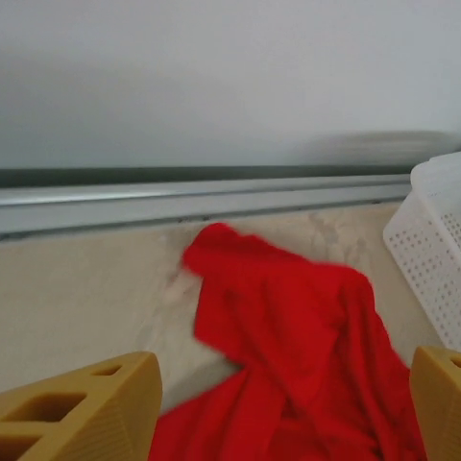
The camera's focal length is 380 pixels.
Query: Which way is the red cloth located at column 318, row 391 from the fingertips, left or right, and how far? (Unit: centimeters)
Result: About 3.0 cm to the right, I think.
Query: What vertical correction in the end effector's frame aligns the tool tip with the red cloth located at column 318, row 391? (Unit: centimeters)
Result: Go 18.6 cm down.
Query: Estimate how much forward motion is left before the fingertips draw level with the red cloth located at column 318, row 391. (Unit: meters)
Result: Still 0.150 m.
